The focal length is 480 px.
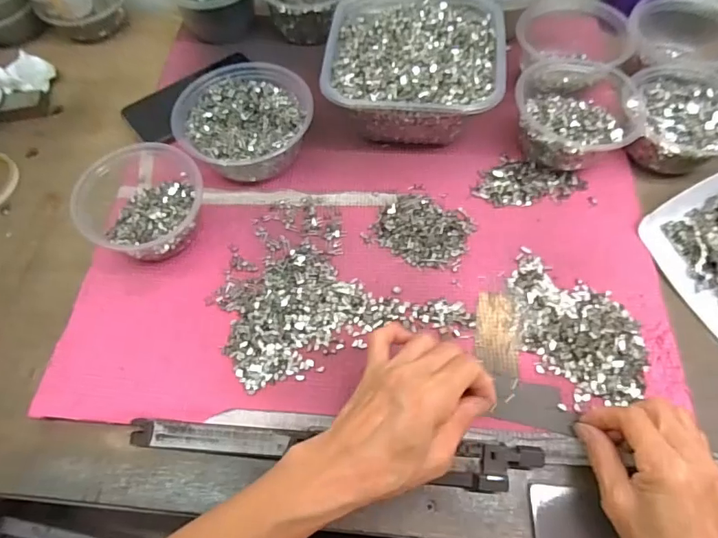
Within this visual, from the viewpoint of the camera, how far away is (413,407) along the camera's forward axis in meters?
0.285

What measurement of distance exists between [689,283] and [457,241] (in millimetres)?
205

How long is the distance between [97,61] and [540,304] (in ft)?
1.993

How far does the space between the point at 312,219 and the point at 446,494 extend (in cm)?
26.7

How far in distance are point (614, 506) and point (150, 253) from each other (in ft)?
1.346

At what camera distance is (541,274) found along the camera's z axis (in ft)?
1.399

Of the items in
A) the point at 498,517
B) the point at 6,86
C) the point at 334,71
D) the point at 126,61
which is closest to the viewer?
the point at 498,517

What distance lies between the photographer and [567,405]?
0.375 m

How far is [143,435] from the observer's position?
375 millimetres

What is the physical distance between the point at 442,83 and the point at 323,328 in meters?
0.256

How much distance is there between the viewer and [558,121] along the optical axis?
454 mm

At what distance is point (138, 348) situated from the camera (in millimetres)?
408

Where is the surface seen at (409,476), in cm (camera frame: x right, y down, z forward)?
(3.0, 12.5, 28.6)

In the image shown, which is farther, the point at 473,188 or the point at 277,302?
the point at 473,188

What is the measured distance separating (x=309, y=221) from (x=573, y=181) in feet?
0.864

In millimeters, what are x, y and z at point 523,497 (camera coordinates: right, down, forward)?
(122, 170, 356)

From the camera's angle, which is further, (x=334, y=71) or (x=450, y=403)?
(x=334, y=71)

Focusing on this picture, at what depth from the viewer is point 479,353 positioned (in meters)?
0.399

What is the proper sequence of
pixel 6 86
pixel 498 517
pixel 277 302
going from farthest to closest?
pixel 6 86 > pixel 277 302 > pixel 498 517

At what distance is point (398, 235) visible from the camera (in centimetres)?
44.7

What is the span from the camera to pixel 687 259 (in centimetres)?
43.4

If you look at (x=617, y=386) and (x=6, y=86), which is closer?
(x=617, y=386)

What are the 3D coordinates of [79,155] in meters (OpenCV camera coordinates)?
(-0.317, -0.129, 0.533)
